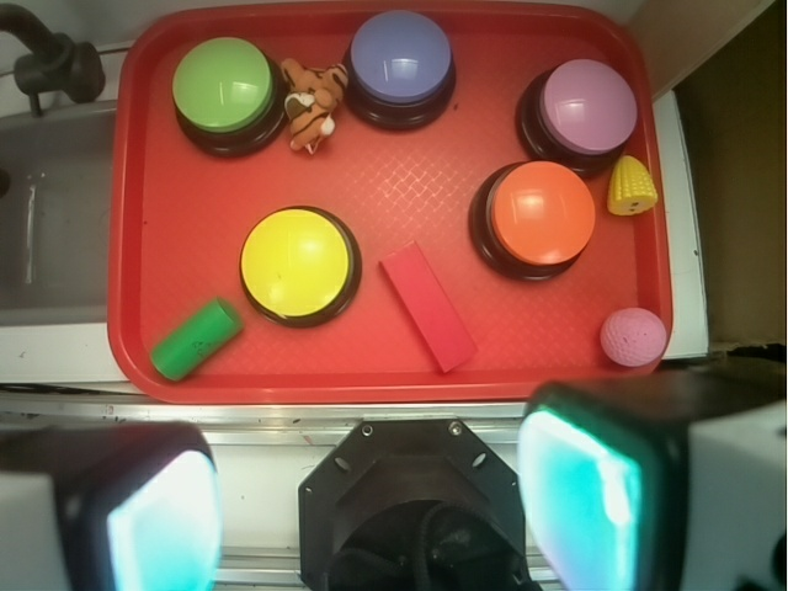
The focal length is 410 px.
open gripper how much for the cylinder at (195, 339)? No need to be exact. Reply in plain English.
I'd say 3 centimeters.
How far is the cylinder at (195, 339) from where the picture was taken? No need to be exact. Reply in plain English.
It's 27 centimeters away.
